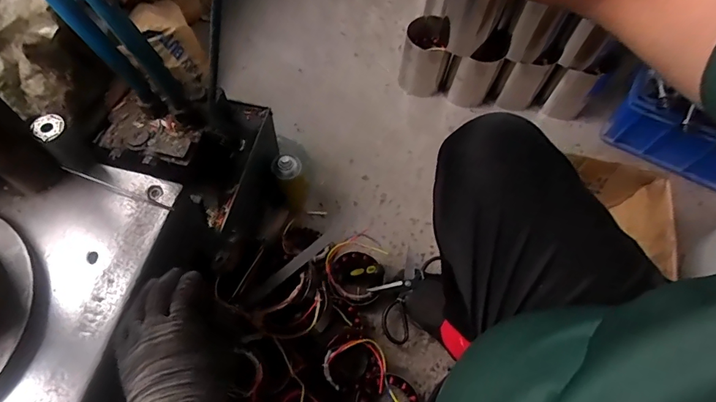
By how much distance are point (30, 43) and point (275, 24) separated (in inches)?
29.29

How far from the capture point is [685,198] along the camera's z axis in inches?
42.98

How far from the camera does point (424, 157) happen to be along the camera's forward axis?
1080 millimetres

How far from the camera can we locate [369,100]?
3.929 feet

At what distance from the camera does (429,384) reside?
845 millimetres

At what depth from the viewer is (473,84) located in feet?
3.742

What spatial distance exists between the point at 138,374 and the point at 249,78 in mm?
1001

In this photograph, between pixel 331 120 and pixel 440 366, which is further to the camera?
pixel 331 120

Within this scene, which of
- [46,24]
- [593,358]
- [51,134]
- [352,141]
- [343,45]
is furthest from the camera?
[343,45]

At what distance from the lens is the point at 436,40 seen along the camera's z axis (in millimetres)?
1148

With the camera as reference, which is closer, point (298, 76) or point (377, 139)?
point (377, 139)

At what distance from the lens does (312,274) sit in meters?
0.790

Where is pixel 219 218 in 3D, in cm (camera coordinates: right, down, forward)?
(-23.4, 3.0, 70.6)

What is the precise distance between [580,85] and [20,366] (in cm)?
119.1

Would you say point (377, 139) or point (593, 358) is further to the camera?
point (377, 139)

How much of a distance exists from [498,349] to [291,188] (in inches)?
25.75

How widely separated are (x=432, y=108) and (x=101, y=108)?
825mm

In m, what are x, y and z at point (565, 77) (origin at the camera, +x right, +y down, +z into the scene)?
(0.474, -0.285, 1.061)

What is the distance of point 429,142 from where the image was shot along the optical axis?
1.115m

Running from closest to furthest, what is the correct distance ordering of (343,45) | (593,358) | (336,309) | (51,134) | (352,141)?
(593,358), (51,134), (336,309), (352,141), (343,45)

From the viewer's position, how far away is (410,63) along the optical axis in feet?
3.675

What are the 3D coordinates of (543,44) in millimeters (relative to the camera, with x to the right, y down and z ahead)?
(418, -355, 1044)

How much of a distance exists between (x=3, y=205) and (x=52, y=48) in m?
0.264
